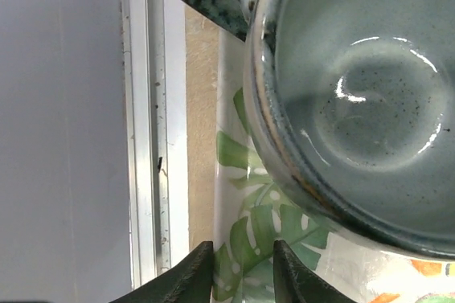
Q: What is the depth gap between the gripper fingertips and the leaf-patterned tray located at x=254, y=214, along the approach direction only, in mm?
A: ~8 millimetres.
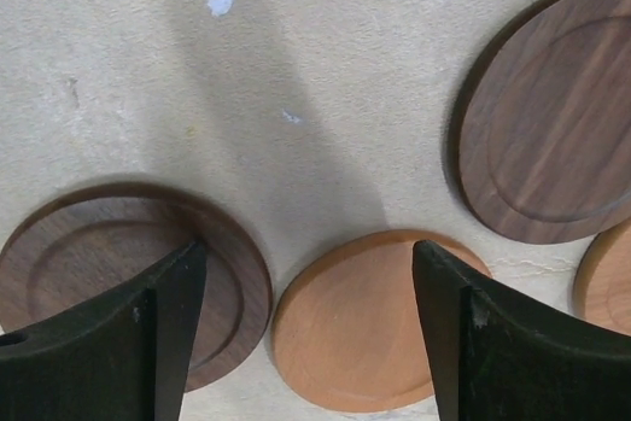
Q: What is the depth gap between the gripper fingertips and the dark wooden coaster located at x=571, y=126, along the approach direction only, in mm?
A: ~31 millimetres.
